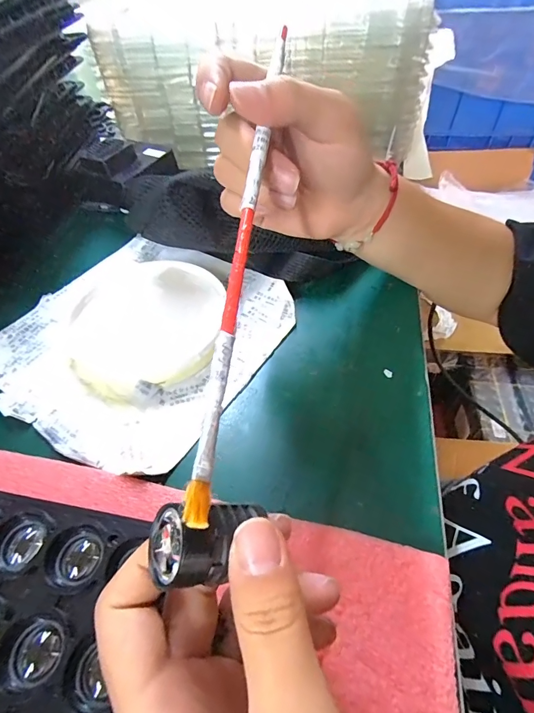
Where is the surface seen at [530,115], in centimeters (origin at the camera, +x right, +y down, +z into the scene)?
(72.5, -66.3, 104.1)

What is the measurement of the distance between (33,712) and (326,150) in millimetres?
258

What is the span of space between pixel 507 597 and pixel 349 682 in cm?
13.1

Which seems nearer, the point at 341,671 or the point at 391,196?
the point at 341,671

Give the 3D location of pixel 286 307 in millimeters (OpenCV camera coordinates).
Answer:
(16, -39, 302)

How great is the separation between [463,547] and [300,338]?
0.640ft

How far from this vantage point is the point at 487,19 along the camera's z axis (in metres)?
0.913

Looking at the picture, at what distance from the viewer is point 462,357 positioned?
0.850 metres

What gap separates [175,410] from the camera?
252 millimetres

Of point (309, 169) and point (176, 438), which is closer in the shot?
point (309, 169)

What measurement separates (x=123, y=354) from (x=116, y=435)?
0.066 m

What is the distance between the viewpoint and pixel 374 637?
0.166m

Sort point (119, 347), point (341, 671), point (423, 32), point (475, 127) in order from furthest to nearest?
point (475, 127)
point (423, 32)
point (119, 347)
point (341, 671)

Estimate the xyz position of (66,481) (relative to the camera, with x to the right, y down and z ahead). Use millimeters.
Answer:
(-114, 71, 215)

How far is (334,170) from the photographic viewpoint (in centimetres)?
20.1

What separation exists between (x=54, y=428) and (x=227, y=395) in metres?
0.113

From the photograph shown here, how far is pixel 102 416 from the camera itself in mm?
251

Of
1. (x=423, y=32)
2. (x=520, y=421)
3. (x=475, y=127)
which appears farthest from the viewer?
(x=475, y=127)

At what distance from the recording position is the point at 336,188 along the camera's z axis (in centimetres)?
21.1

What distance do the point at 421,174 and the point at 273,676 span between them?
525 millimetres

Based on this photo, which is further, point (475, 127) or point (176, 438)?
point (475, 127)

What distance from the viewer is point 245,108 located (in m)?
0.165

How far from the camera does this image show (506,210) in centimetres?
106.3
